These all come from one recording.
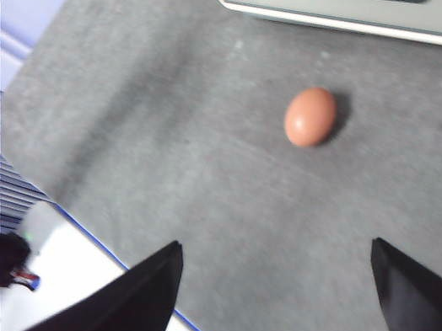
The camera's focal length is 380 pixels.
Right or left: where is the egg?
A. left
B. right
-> B.
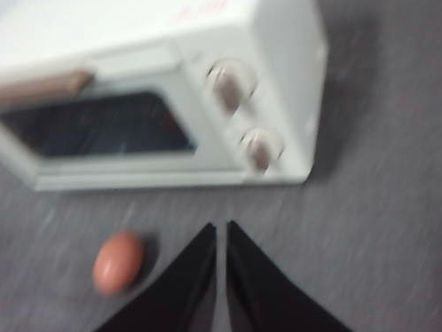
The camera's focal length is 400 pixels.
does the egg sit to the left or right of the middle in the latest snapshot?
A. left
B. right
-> A.
